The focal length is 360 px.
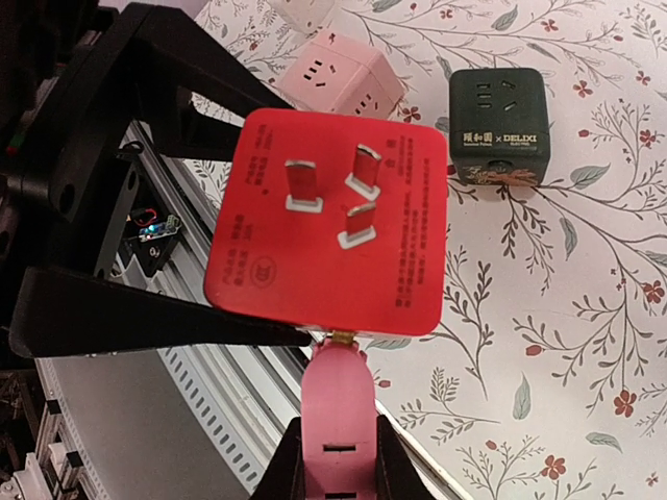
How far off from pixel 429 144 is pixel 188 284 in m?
0.304

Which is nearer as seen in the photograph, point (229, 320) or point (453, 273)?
point (229, 320)

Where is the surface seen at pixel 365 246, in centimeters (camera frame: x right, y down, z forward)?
(0.7, 0.0, 8.7)

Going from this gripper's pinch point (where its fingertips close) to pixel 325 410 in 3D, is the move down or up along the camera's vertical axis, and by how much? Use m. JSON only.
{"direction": "up", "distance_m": 0.017}

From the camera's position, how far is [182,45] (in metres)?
0.086

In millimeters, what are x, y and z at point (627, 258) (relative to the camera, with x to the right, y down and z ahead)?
(186, 7, 173)

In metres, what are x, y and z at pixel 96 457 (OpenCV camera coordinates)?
(-0.382, 0.336, 0.411)

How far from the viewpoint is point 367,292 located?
0.274 feet

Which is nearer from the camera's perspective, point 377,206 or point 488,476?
point 377,206

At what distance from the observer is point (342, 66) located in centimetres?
21.3

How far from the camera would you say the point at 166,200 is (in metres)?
0.369

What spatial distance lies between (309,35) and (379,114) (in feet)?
0.447

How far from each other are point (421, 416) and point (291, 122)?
0.684 feet

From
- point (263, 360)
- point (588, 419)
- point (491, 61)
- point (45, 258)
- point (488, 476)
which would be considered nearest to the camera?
point (45, 258)

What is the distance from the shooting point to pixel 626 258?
173 millimetres

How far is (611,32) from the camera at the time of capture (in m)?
0.181

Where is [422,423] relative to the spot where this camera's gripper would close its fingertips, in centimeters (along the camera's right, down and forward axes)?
(5.9, 6.8, 12.7)

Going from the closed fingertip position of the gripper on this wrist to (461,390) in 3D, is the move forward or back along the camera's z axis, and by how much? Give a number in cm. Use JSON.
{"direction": "forward", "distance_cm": 11.9}

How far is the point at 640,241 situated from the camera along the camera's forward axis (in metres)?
0.169

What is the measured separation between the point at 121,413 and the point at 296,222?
452mm

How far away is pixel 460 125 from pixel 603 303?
0.469 feet

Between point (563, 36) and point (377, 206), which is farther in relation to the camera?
point (563, 36)

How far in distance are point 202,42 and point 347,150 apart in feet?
0.183

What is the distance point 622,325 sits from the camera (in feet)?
0.555

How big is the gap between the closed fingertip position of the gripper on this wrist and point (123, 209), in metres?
0.107

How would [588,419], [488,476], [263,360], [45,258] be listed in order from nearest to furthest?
1. [45,258]
2. [588,419]
3. [488,476]
4. [263,360]

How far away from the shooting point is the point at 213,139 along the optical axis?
131 millimetres
